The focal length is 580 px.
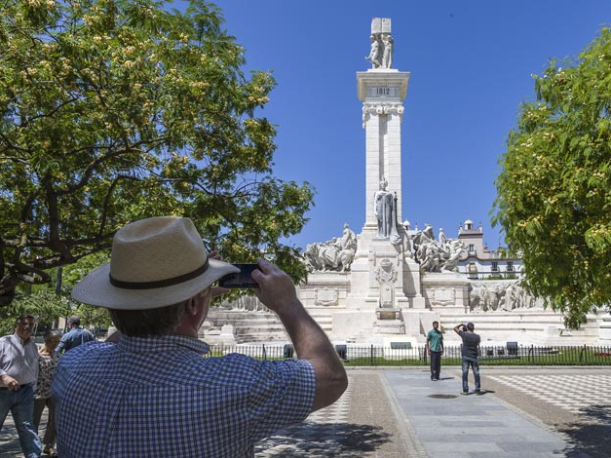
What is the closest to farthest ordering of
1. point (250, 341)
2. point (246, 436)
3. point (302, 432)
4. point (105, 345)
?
point (246, 436)
point (105, 345)
point (302, 432)
point (250, 341)

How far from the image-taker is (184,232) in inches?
78.6

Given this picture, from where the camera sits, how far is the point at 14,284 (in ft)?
26.9

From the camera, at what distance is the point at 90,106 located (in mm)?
8628

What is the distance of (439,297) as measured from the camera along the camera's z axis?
112ft

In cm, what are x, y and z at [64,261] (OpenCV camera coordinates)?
(-358, 49, 877)

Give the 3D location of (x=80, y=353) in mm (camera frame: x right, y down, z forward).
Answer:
(-855, 472, 2233)

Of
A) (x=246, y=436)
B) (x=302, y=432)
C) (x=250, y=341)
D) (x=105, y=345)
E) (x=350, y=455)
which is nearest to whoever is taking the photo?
(x=246, y=436)

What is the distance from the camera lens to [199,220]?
9783 mm

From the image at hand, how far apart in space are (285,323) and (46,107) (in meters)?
7.56

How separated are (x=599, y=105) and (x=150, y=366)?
633cm

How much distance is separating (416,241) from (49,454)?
1221 inches

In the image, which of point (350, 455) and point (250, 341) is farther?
point (250, 341)

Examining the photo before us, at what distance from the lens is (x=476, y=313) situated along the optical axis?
110 ft

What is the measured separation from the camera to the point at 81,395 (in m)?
1.95

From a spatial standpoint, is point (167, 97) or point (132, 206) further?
point (132, 206)

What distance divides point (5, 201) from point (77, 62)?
3.76 metres

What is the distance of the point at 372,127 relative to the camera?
37513 mm

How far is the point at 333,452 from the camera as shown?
7945mm

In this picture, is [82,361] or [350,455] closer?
[82,361]

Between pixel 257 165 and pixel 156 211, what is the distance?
6.55ft

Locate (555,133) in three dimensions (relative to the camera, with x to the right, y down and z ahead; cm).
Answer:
(331, -127, 758)

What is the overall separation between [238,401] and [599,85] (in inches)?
237
